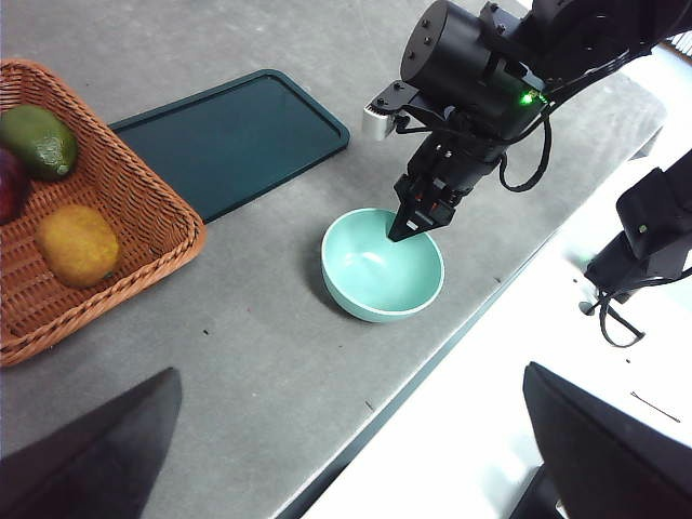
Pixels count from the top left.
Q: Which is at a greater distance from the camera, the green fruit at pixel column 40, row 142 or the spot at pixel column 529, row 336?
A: The spot at pixel column 529, row 336
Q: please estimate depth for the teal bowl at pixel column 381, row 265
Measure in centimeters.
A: 51 centimeters
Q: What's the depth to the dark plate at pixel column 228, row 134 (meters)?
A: 0.58 meters
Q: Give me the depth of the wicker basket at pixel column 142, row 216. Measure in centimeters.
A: 45 centimeters
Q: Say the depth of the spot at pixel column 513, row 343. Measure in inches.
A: 20 inches
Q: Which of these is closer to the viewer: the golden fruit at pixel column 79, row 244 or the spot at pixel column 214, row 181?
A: The golden fruit at pixel column 79, row 244
